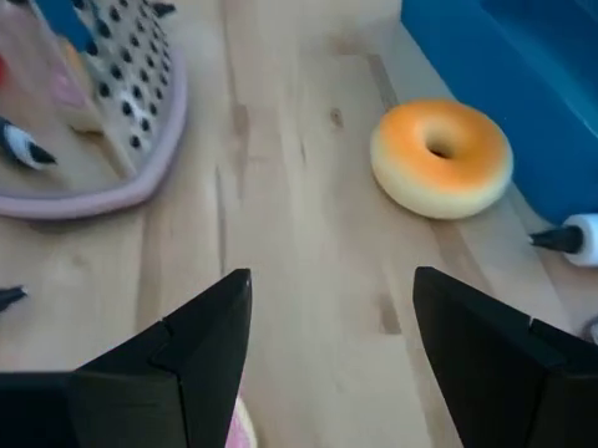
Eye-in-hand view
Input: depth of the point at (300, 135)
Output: 27.5 cm.
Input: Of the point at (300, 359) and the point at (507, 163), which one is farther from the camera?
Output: The point at (507, 163).
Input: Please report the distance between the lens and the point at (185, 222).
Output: 23.7 cm.
